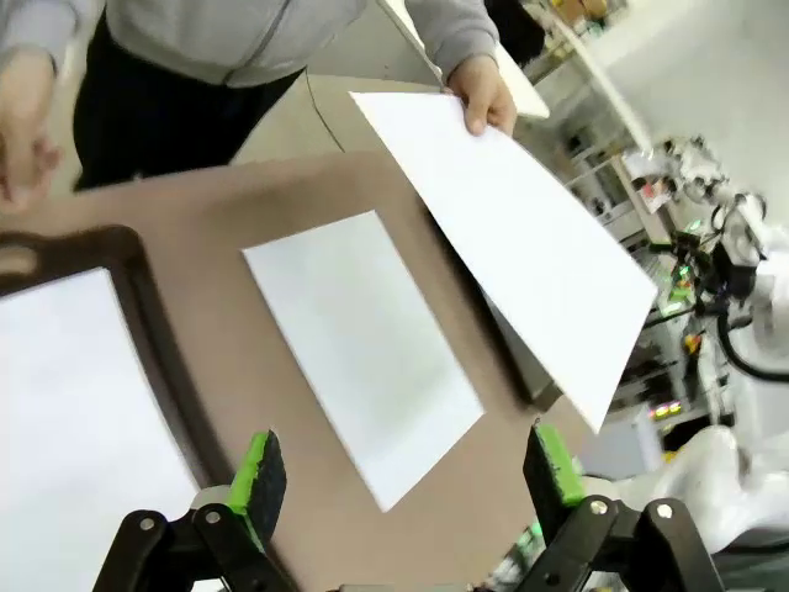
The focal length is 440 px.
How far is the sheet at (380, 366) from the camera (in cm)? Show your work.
Real size ≈ 31.3 cm
Edges: (306, 232), (434, 464)
Size in pixels = sqrt((434 - 306)^2 + (464 - 232)^2) = 265 px
Distance = focal length * real size / size in pixels = 440 * 31.3 / 265 = 52.0 cm
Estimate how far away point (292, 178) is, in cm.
52.3
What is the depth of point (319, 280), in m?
0.493
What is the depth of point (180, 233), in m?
0.404
